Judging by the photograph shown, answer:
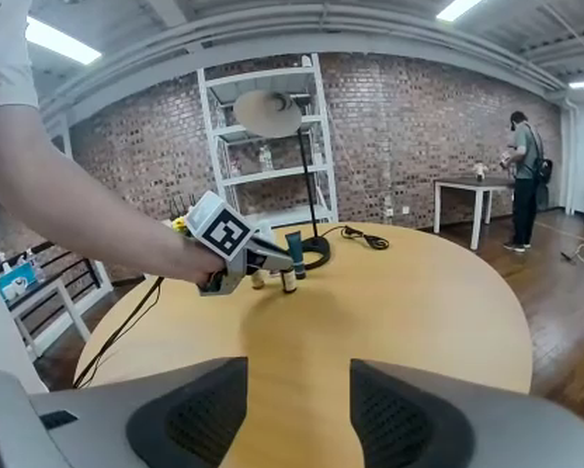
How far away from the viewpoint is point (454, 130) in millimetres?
2337

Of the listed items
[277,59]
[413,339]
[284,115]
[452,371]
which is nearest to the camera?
[452,371]

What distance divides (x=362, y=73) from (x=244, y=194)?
2035 millimetres

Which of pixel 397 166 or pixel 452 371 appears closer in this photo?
pixel 452 371

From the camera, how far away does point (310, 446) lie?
14.8 centimetres

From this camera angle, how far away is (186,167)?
93.07 inches

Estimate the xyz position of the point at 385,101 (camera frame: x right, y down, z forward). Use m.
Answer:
(1.108, -1.634, 2.260)

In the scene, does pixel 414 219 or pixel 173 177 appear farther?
pixel 414 219

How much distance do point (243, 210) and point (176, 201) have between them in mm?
854

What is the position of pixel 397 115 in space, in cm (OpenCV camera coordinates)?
(128.4, -149.0, 230.2)

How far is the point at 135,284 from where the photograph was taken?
261.1 cm

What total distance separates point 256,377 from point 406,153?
290.5cm

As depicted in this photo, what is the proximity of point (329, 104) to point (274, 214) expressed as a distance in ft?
4.676

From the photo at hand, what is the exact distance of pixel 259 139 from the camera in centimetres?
231.6

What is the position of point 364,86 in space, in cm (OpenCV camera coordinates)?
(83.4, -178.1, 221.2)

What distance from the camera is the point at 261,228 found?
19.70 inches

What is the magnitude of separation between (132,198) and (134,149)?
0.619 meters

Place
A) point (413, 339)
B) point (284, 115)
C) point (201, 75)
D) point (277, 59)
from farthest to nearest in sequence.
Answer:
point (277, 59) > point (201, 75) > point (284, 115) > point (413, 339)

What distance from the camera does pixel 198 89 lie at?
2149 millimetres

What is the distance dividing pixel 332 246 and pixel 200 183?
7.339 ft

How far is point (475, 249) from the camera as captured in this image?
6.366ft

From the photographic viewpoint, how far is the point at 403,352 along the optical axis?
23.8 cm

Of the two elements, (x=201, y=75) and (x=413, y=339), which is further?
(x=201, y=75)
